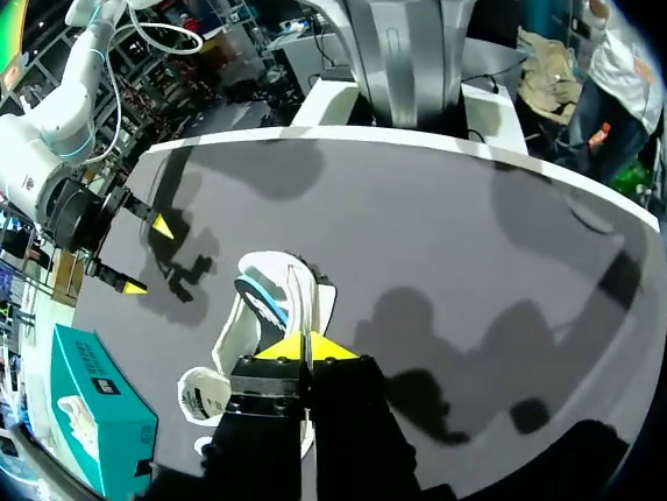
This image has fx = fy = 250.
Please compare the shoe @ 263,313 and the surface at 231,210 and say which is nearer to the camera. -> the shoe @ 263,313
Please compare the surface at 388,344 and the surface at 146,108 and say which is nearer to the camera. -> the surface at 388,344
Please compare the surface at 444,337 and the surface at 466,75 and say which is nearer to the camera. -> the surface at 444,337
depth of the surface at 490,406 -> around 0.211 m
